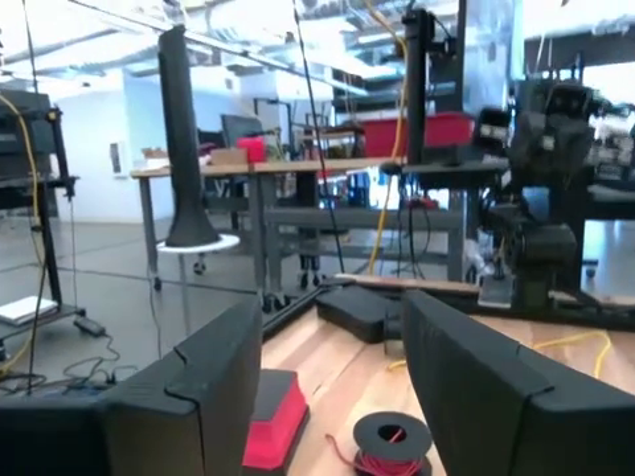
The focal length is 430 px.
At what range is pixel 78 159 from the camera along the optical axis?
5692 millimetres

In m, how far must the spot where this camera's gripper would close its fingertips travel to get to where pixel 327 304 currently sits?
0.613

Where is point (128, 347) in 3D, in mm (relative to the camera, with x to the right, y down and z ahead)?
(-1081, 624, 2377)

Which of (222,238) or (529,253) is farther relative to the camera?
(222,238)

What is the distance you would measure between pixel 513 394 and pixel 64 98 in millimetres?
6847

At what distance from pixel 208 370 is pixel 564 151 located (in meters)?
0.561

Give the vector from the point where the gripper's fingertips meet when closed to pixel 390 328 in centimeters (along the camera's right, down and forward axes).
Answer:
(9.6, 10.5, 48.5)

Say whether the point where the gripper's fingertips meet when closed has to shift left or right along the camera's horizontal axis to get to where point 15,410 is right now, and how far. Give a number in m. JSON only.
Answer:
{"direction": "left", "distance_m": 0.029}

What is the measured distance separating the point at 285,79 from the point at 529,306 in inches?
218.96

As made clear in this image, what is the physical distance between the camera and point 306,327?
2.316ft

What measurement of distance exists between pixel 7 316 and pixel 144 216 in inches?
50.85

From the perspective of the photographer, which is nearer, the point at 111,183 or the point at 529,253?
the point at 529,253

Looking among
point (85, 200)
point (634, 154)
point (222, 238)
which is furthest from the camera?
point (85, 200)

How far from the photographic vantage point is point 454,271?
91.03 inches

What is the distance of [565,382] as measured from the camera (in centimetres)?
6.4

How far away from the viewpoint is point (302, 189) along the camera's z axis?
3141 mm

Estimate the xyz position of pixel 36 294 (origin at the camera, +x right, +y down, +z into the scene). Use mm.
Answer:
(-1959, 391, 2846)

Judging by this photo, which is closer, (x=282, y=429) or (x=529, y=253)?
(x=282, y=429)

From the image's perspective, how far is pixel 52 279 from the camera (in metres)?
2.711

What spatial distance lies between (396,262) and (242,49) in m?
3.930

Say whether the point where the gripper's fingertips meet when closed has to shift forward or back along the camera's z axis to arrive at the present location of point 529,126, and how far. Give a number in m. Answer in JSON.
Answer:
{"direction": "forward", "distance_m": 0.425}

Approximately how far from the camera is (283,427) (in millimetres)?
387

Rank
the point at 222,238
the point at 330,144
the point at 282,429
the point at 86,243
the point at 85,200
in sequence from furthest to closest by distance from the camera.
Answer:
the point at 85,200, the point at 86,243, the point at 330,144, the point at 222,238, the point at 282,429

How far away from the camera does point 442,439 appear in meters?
0.085

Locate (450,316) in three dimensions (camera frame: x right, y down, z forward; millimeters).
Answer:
(28, 17, 92)

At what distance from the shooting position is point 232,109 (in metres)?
5.543

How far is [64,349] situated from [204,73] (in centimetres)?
418.0
